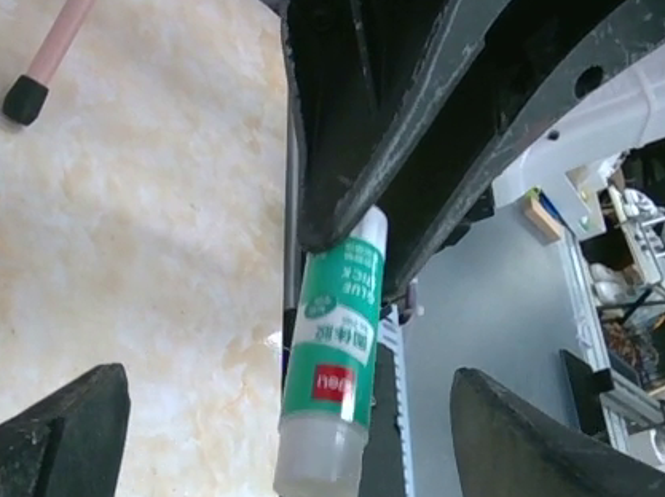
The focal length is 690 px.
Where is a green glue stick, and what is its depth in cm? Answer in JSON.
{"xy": [330, 362], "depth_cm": 14.8}
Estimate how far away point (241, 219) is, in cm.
50.9
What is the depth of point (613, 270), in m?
3.118
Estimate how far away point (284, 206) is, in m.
0.555
